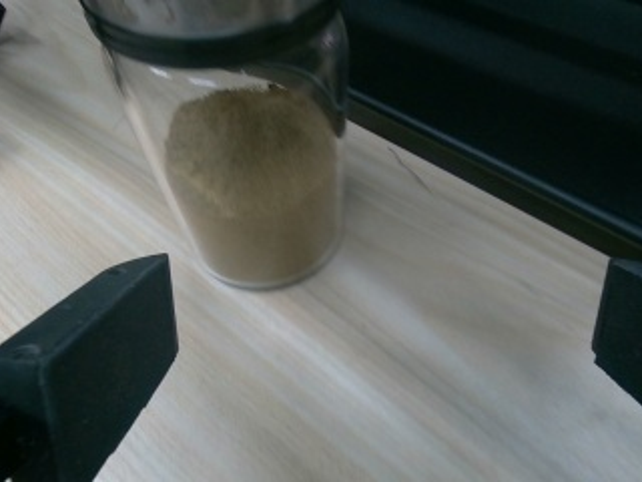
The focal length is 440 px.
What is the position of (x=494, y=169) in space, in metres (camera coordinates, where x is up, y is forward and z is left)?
(0.034, 0.204, -0.083)

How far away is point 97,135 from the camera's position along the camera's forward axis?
19.6cm

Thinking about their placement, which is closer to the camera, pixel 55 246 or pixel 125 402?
pixel 125 402

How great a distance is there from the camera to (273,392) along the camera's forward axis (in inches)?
6.06

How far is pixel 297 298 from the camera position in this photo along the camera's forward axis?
175mm

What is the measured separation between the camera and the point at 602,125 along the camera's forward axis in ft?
0.716

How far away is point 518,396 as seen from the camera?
15.5 centimetres

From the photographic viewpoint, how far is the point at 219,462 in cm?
14.0

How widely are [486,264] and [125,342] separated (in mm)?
155

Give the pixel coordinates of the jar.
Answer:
(251, 181)

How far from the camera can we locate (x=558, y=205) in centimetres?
19.3

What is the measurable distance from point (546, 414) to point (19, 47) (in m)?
0.298

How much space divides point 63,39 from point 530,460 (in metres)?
0.290

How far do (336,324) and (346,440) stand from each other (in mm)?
42

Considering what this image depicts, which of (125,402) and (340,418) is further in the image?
(340,418)

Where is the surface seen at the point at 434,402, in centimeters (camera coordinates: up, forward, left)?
(-5.8, 15.3, -4.1)

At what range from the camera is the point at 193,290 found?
175 millimetres

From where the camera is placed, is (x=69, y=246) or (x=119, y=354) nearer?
(x=119, y=354)
